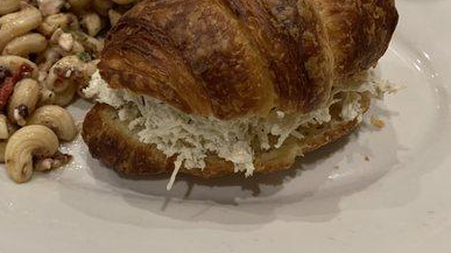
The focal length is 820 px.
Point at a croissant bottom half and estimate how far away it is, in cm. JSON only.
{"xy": [155, 161], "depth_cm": 36.3}
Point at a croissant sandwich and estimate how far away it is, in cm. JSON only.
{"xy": [241, 60], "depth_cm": 33.6}
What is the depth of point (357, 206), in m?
0.349
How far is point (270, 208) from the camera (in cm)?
35.6
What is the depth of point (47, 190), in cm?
36.2
